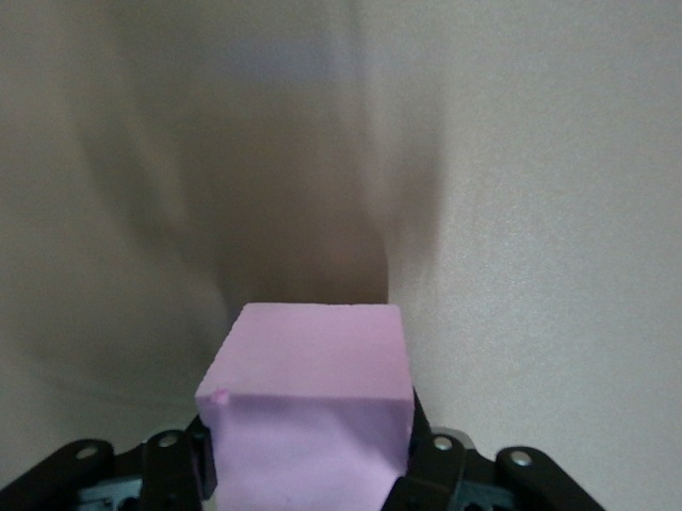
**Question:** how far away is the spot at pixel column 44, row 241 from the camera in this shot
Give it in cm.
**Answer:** 19 cm.

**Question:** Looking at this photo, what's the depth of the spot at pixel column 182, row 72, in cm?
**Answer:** 16 cm.

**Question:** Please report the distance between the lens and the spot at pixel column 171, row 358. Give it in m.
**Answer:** 0.21 m.

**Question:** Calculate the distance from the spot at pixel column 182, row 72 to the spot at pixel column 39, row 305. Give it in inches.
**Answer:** 6 in.

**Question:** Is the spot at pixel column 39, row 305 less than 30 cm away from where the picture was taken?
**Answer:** Yes.

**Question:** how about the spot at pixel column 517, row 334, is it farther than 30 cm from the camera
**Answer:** No.

